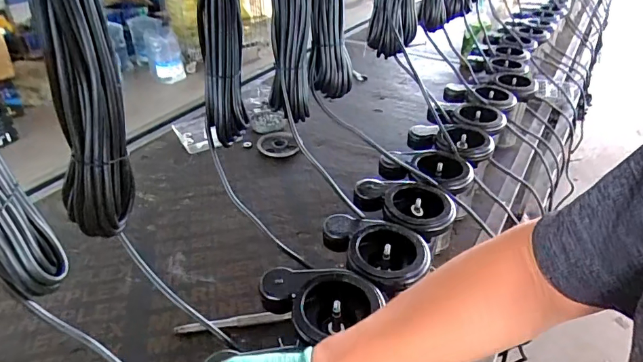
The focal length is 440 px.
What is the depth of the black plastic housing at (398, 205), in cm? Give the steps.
Endpoints: (354, 187), (455, 216)
True span ~ 17.7 cm
Span in pixels = sqrt((455 - 354)**2 + (216 - 187)**2) = 105 px
Distance = focal length * true span / span in pixels = 440 * 17.7 / 105 = 74.2 cm
